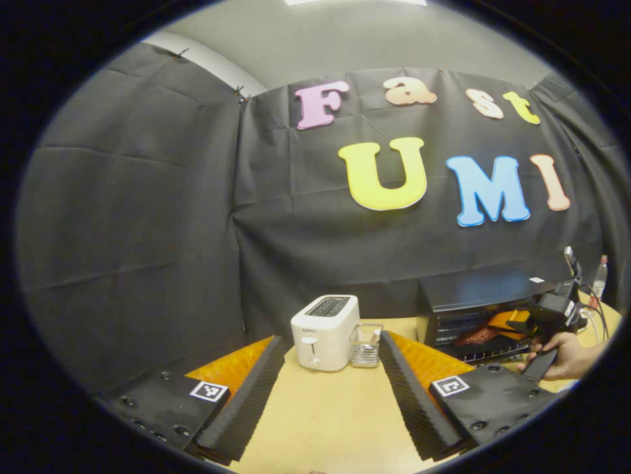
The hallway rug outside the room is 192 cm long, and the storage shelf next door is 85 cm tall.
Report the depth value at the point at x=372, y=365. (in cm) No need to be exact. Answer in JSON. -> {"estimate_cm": 43}
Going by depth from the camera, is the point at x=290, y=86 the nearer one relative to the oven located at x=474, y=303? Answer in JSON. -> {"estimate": false}
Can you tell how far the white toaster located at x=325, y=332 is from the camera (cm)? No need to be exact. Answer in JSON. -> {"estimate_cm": 43}
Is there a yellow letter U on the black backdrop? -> Yes, a yellow letter U is on the backdrop.
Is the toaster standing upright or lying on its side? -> The toaster is standing upright.
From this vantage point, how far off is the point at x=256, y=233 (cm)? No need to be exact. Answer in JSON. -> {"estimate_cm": 90}
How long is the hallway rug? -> 192 cm
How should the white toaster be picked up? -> Hold it firmly by both sides.
